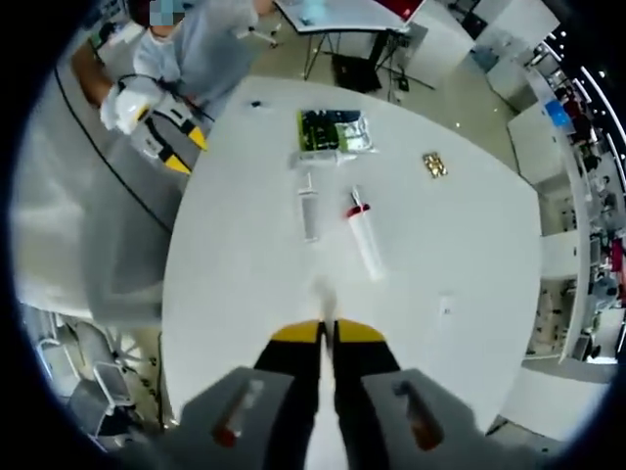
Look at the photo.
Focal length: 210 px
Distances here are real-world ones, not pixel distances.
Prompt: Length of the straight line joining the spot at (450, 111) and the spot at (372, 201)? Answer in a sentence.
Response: The spot at (450, 111) and the spot at (372, 201) sit about 77 in from each other.

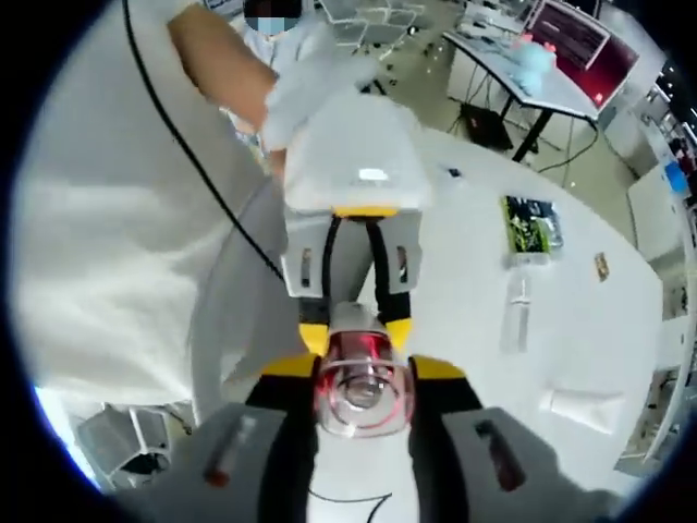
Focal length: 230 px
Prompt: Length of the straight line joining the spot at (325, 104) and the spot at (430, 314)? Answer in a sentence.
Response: The spot at (325, 104) and the spot at (430, 314) sit about 12 in from each other.

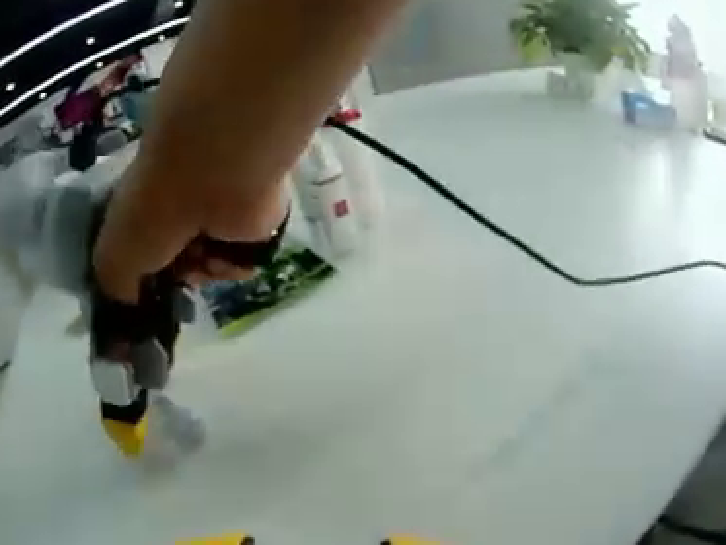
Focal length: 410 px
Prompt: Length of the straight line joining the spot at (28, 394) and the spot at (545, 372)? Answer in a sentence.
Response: The spot at (28, 394) and the spot at (545, 372) sit about 20 in from each other.

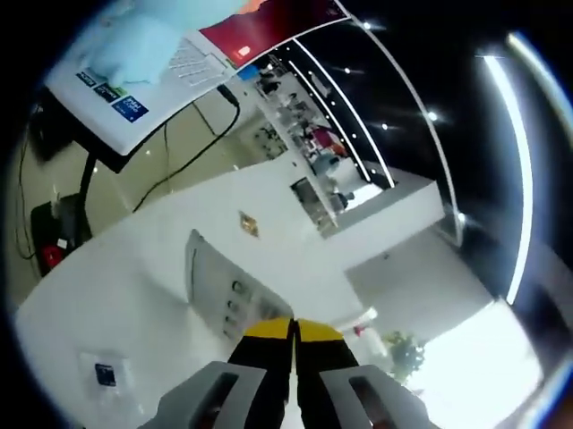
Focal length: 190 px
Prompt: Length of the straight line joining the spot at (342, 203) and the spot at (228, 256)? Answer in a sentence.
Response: The spot at (342, 203) and the spot at (228, 256) sit about 150 in from each other.

